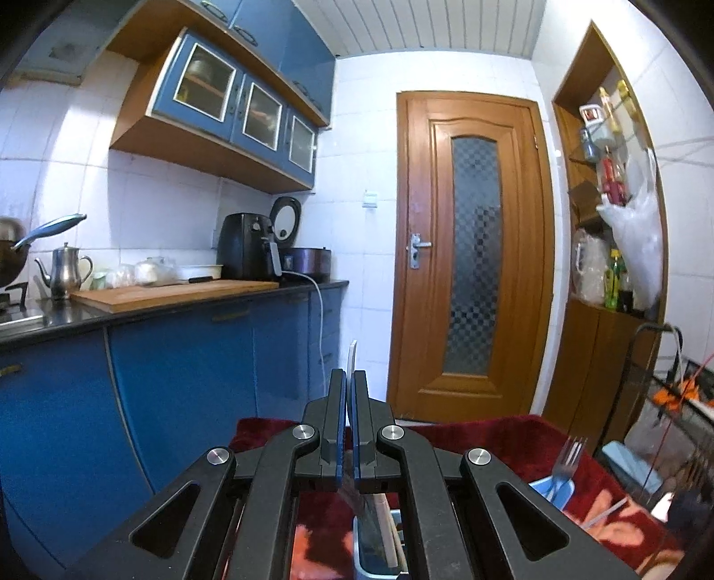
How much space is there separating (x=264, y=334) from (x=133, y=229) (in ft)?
2.21

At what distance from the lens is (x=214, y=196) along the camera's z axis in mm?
1161

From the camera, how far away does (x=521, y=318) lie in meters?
1.25

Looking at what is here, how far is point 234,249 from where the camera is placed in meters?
1.03

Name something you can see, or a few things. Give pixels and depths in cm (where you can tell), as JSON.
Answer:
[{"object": "worktop", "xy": [179, 295], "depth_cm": 52.4}, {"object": "metal fork", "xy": [565, 460]}, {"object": "wooden door", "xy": [469, 268], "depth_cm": 131.0}]

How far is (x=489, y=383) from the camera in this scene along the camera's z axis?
133.2cm

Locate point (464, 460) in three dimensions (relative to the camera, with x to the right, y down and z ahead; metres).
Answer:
(0.032, 0.044, 0.064)

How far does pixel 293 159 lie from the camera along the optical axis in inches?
49.48

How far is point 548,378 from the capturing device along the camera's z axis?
1198 mm

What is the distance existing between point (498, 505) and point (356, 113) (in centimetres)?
180.6

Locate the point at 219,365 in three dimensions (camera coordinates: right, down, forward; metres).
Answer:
(-0.356, 0.164, 0.675)

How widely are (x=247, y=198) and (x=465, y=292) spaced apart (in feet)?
4.21

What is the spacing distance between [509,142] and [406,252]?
88.4cm

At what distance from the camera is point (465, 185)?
125.6 cm

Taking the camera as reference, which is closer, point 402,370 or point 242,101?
point 242,101

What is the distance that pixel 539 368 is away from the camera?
1.23 metres

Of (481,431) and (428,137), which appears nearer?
(481,431)

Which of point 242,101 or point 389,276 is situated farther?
point 389,276
